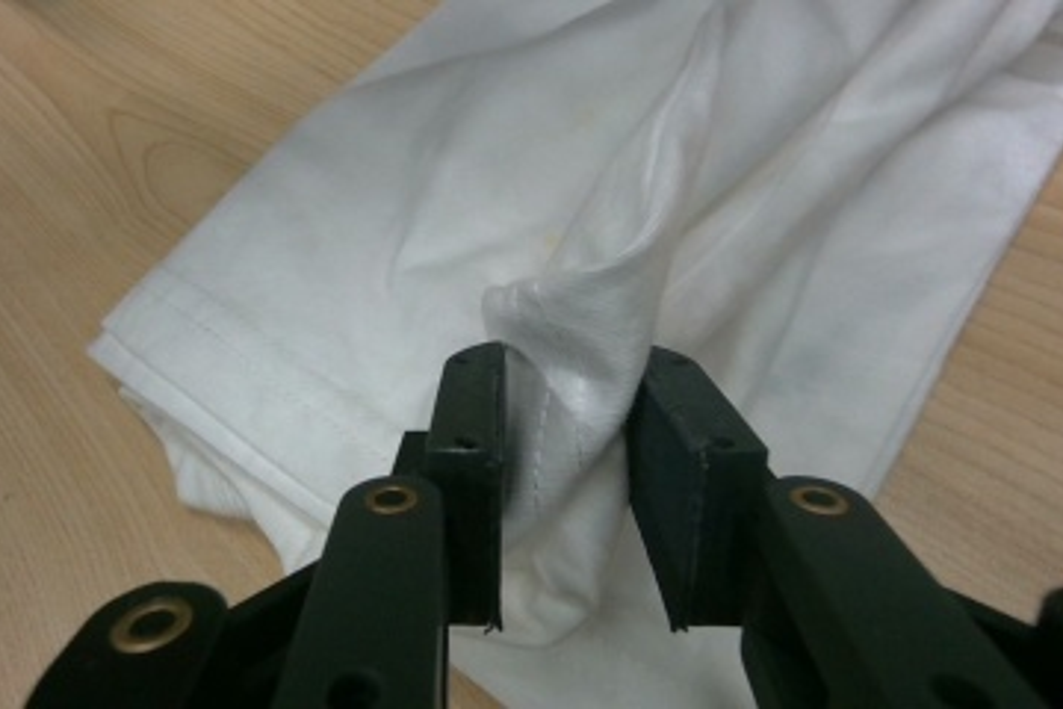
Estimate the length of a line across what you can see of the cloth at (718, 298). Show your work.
Actual span ≈ 17.6 cm
Edges: (359, 84), (914, 415)
Apparent span = √((914 - 359)² + (415 - 84)²) = 646 px
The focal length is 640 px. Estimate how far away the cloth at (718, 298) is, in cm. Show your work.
Depth = focal length · actual span / apparent span = 640 · 17.6 / 646 = 17.4 cm
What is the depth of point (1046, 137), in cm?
15.5
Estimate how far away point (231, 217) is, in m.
0.181
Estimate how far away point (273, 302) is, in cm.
16.6
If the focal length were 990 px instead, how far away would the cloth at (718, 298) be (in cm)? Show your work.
Depth = focal length · actual span / apparent span = 990 · 17.6 / 646 = 27.0 cm
